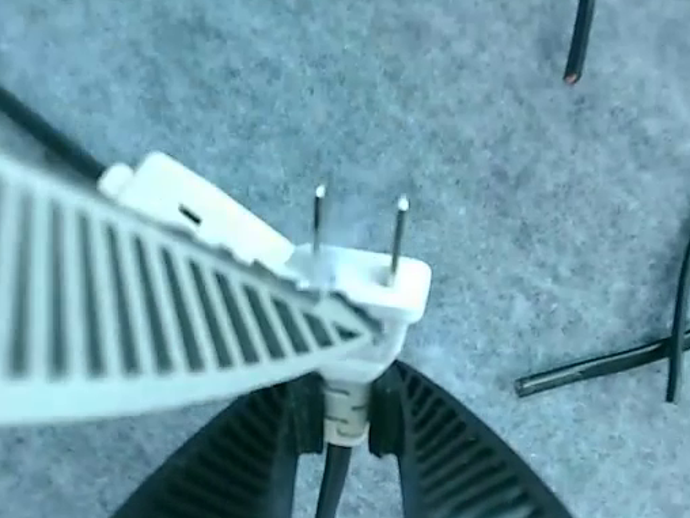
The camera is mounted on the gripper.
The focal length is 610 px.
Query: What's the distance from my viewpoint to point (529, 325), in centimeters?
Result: 16.7 centimeters.
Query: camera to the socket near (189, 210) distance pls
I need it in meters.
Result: 0.148 meters.
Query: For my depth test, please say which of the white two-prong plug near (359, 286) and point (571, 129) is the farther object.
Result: Point (571, 129).
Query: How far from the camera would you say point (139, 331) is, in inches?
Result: 2.3 inches.
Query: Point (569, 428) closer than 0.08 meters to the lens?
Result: No.
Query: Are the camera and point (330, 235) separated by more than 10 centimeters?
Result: Yes.
